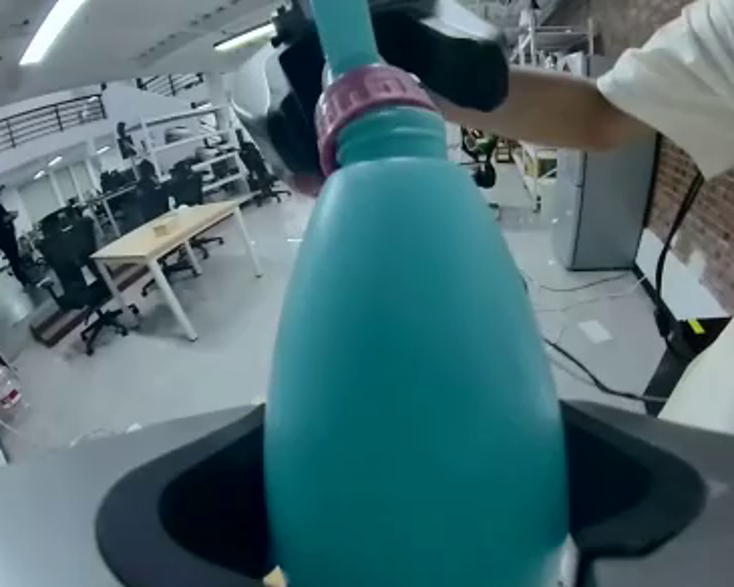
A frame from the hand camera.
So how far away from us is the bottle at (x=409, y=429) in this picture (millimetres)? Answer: 62
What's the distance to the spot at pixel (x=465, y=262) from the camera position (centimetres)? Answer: 6.9
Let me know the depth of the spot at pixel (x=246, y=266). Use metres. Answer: 3.240
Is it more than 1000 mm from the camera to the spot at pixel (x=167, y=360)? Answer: Yes.
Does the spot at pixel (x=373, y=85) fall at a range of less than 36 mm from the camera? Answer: No.
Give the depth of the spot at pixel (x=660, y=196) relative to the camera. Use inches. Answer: 57.6
